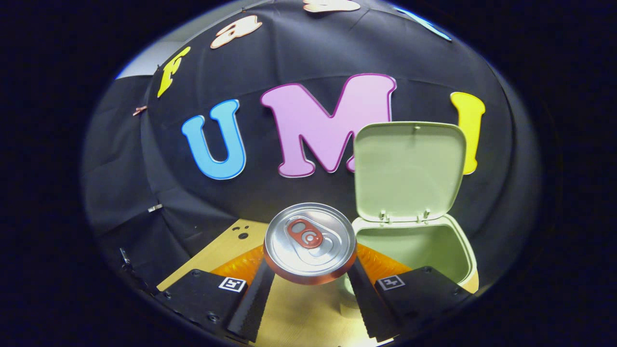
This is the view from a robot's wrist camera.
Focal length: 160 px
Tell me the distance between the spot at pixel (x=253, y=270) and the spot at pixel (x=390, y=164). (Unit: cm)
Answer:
Taking depth into account, the spot at pixel (x=253, y=270) and the spot at pixel (x=390, y=164) are 22.4 centimeters apart.
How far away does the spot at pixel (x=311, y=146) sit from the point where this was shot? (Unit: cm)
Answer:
The range from the camera to the spot at pixel (x=311, y=146) is 40.5 centimeters.
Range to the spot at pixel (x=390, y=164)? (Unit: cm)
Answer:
The estimated depth of the spot at pixel (x=390, y=164) from the camera is 20.9 centimeters.
